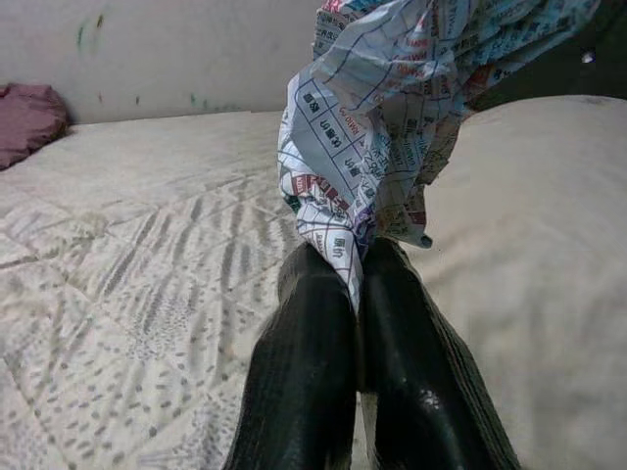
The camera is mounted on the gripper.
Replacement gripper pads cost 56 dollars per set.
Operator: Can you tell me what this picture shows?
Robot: A black two-fingered gripper holds a crumpled piece of printed paper above a pale, fabric-covered surface, with a plain wall behind.
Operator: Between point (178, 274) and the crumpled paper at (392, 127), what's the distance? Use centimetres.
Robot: 45.5cm
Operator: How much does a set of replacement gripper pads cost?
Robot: A set of replacement gripper pads costs 56 dollars.
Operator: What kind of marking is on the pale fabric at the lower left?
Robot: Small dark spots
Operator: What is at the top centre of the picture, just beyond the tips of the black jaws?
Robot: Crumpled printed paper
